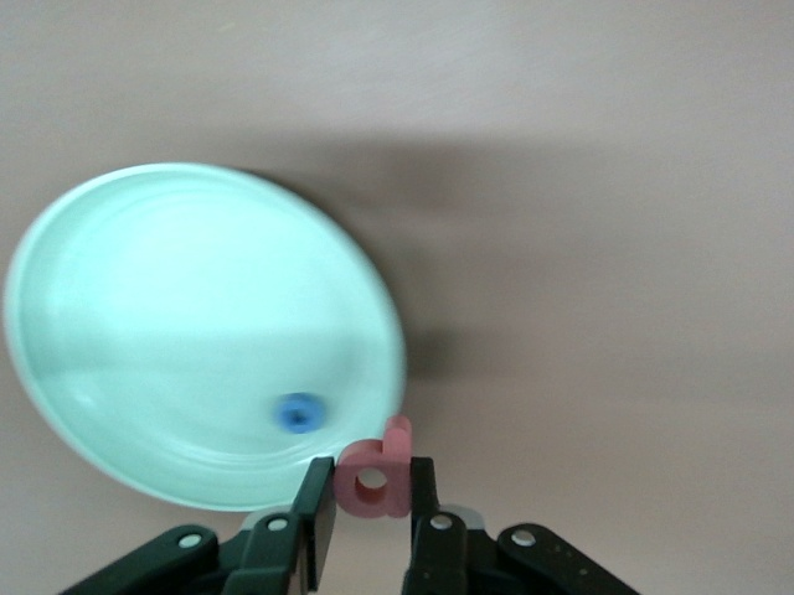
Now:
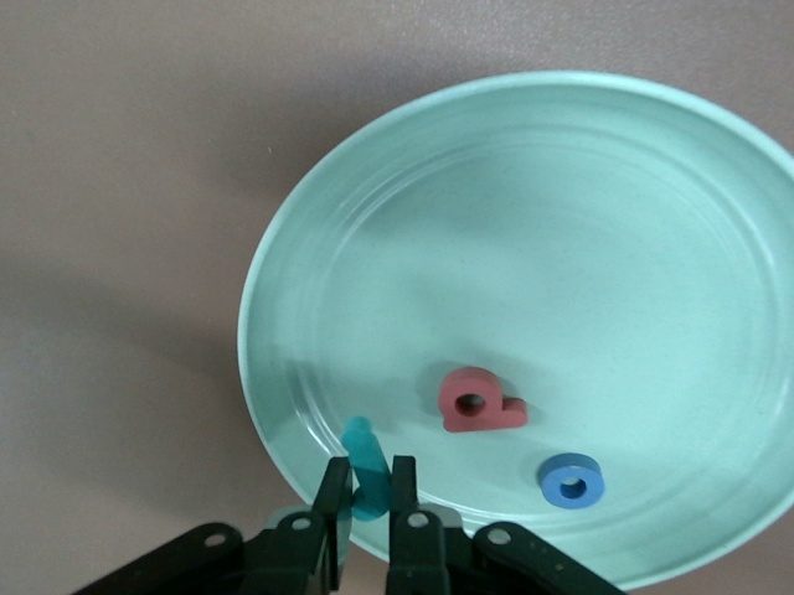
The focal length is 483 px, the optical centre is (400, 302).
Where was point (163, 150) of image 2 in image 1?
out of view
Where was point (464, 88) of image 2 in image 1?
[72, 198]
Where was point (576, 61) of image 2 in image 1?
[157, 156]
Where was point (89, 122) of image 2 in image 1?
out of view
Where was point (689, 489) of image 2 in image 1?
[360, 393]
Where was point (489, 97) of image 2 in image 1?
[97, 196]
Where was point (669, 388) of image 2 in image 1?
[314, 330]
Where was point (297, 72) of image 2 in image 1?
[10, 208]
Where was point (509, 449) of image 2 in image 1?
[246, 403]
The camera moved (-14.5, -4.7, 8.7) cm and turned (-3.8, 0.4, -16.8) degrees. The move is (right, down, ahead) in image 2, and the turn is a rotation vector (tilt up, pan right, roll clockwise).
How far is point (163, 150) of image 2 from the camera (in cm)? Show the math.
In image 1: out of view, so can't triangulate
Estimated depth ≈ 16.9 cm
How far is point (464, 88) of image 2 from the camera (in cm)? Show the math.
In image 1: (72, 198)
Lens distortion: small
Corrected for the turn = (72, 198) rotated by (3.8, -0.4, 16.8) degrees = (109, 70)
Parallax in x = 109 − 464 = -355 px
Pixels from centre = 109 − 400 = -291 px
Depth = (focal length × move right − pixels from centre × move ahead) ÷ parallax = (483 × (-14.5) − (-291) × 8.7) ÷ (-355) = (-7003.5 − (-2531.7)) ÷ (-355) = -4471.8 ÷ (-355) = 12.6 cm
